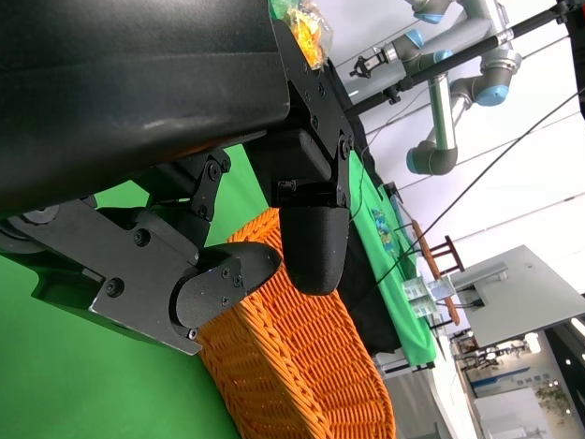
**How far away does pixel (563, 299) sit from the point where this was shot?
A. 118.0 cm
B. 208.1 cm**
A

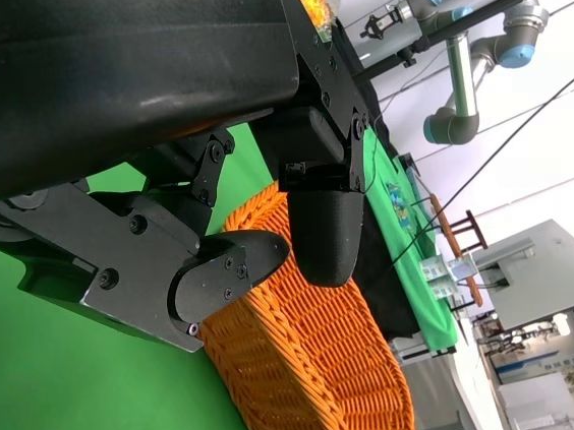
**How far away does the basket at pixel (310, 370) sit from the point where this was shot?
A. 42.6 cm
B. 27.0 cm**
B

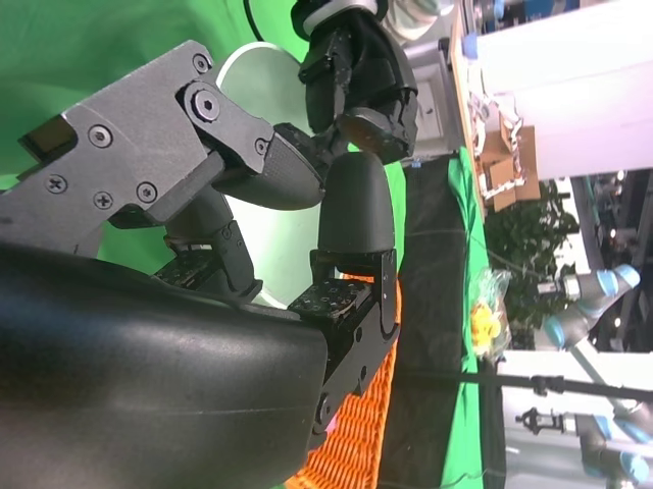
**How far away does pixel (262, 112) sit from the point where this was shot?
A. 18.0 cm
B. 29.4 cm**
B

